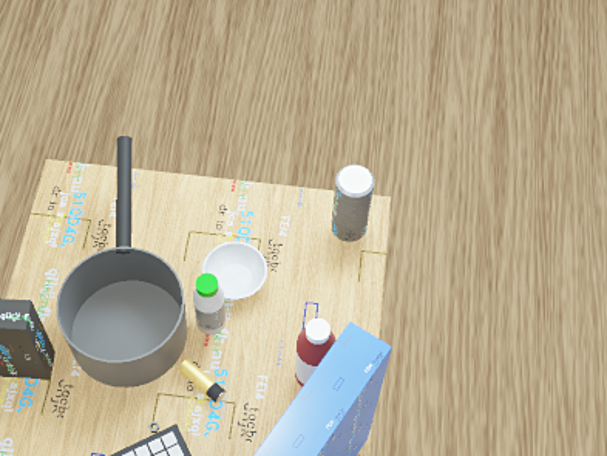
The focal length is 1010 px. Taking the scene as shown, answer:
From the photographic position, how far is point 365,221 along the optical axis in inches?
57.45

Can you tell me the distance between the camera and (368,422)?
4.120 feet

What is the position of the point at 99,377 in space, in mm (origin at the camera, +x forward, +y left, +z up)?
(1357, 276, -203)

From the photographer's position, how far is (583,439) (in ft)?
7.399

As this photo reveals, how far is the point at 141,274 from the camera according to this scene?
56.34 inches

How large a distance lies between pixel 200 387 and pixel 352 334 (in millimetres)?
349

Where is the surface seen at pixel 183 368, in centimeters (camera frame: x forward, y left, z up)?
(136.9, 16.4, -19.1)

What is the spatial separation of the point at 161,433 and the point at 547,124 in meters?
1.678

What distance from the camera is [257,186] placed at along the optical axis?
5.055ft

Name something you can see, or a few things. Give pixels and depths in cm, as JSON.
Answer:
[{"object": "battery", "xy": [201, 381], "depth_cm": 135.9}, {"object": "pot", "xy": [124, 303], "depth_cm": 143.1}, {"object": "bottle", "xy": [209, 305], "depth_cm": 134.0}]

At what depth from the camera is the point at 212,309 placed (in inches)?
53.07

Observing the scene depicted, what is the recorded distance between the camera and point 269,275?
146.5 cm

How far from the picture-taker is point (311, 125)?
8.721 feet
